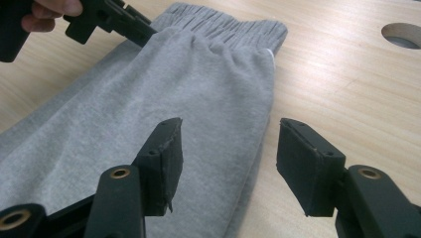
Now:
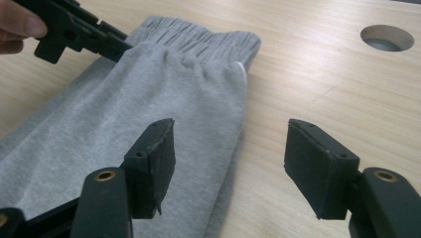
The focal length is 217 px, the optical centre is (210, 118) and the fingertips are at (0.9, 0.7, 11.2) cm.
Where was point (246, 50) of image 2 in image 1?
[274, 38]
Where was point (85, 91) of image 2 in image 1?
[113, 72]
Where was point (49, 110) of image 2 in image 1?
[75, 89]
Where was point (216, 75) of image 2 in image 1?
[245, 60]
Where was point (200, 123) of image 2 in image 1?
[230, 105]
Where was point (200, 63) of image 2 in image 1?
[228, 49]
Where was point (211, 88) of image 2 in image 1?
[242, 72]
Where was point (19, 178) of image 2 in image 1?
[50, 150]
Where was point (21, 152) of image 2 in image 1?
[52, 125]
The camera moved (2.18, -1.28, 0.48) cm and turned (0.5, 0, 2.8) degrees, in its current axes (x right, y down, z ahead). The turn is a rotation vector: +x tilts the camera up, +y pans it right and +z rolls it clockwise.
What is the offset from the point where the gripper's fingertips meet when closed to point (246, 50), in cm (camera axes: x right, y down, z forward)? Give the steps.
Match in image 1: (274, 38)
Lens distortion: small
With the camera's turn undone = (274, 38) rotated by (-0.5, 0, -2.8) degrees = (270, 37)
Disparity in x = 270 − 246 = 24 px
Pixels from centre = 270 − 210 = 60 px
Depth = (focal length × move right − pixels from centre × move ahead) / disparity = (217 × 2.18 − 60 × 0.48) / 24 = (473.06 − 28.8) / 24 = 444.26 / 24 = 18.5 cm
Right of the camera = (x − centre x) × depth / focal length = (246 − 210) × 18.5 / 217 = 3.1 cm
Down from the camera = (y − centre y) × depth / focal length = (50 − 118) × 18.5 / 217 = -5.8 cm
Offset = (right, down, depth) − fingertips = (3.1, -5.8, 18.5) − (0.9, 0.7, 11.2) = (2.2, -6.5, 7.3) cm
Would closing now pinch that exact spot? no
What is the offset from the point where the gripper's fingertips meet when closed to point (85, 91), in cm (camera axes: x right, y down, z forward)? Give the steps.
Match in image 1: (113, 72)
Lens distortion: small
With the camera's turn undone = (113, 72) rotated by (-0.5, 0, -2.8) degrees = (111, 79)
Disparity in x = 111 − 85 = 26 px
Pixels from centre = 111 − 210 = -99 px
Depth = (focal length × move right − pixels from centre × move ahead) / disparity = (217 × 2.18 − (-99) × 0.48) / 26 = (473.06 − (-47.52)) / 26 = 520.58 / 26 = 20.0 cm
Right of the camera = (x − centre x) × depth / focal length = (85 − 210) × 20.0 / 217 = -11.5 cm
Down from the camera = (y − centre y) × depth / focal length = (91 − 118) × 20.0 / 217 = -2.5 cm
Offset = (right, down, depth) − fingertips = (-11.5, -2.5, 20.0) − (0.9, 0.7, 11.2) = (-12.4, -3.2, 8.8) cm
Would closing now pinch that exact spot? no
